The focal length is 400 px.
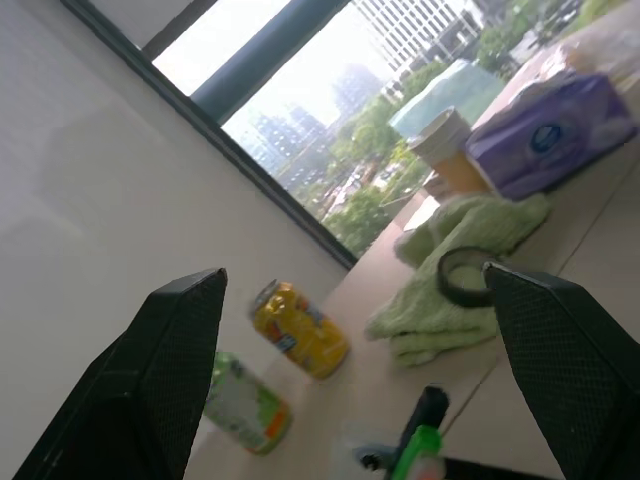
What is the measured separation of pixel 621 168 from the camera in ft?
0.990

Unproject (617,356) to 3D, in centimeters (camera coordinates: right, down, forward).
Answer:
(4.7, 1.8, 6.2)

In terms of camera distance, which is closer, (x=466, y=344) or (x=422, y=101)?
(x=466, y=344)

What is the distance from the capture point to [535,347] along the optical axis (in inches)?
3.16

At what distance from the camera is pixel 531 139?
1.087 feet

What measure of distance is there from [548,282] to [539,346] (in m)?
0.013

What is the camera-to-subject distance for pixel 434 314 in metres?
0.295

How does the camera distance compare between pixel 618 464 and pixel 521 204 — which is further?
pixel 521 204

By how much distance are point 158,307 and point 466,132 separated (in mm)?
419

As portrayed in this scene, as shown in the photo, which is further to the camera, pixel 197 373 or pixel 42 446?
pixel 197 373

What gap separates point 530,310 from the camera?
0.269 feet

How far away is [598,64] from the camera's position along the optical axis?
38.8 centimetres

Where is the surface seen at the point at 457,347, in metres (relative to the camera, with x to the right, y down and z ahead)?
(0.098, 0.077, 0.283)

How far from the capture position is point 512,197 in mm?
352

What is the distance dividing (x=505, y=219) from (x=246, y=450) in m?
0.333

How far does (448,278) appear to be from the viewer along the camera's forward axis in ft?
0.970

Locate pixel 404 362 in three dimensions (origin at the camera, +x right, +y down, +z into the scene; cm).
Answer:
(6.6, 9.7, 31.1)

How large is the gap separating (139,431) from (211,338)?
0.101 ft

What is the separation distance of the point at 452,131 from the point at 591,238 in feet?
0.657

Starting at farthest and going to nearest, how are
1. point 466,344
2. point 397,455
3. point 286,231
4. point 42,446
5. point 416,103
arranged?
1. point 416,103
2. point 286,231
3. point 466,344
4. point 397,455
5. point 42,446

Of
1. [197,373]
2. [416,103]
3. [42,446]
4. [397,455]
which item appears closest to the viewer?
[42,446]

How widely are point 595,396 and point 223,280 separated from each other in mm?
79

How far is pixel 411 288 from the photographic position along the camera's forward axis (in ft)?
1.057
